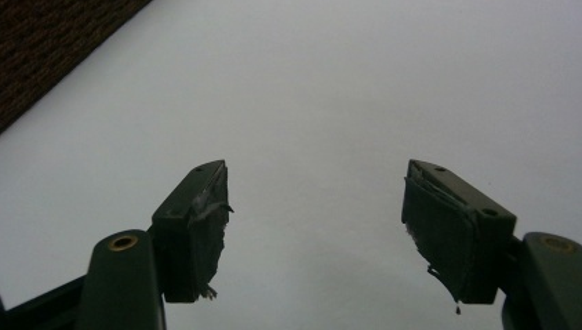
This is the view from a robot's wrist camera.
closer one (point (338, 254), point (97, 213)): point (338, 254)
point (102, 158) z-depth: 0.248 m
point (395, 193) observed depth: 0.175 m
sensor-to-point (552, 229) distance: 0.147 m
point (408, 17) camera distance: 0.248 m
